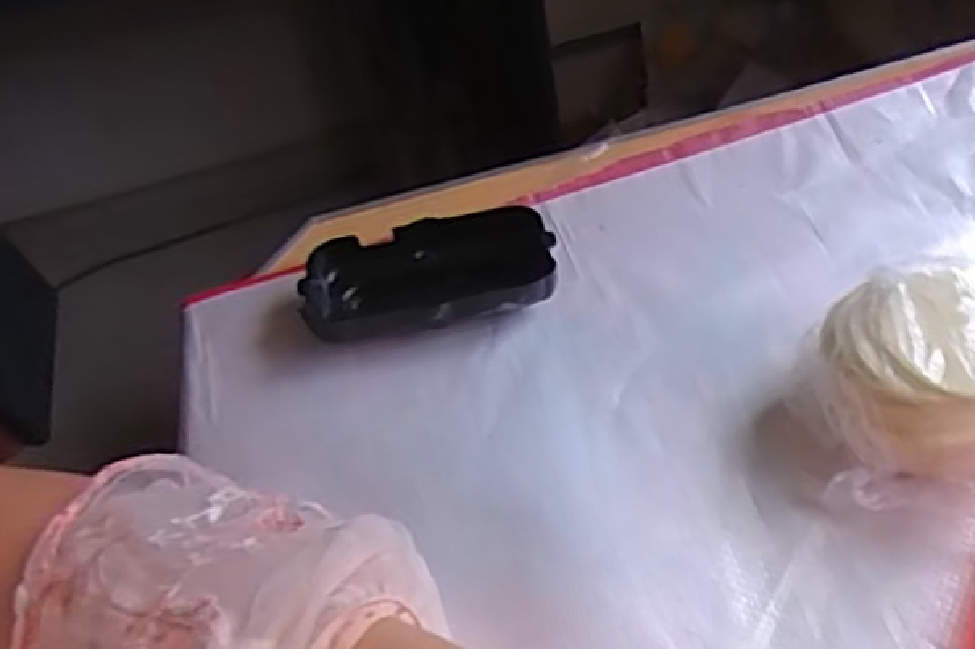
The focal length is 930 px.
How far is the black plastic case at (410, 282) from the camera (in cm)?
42.3
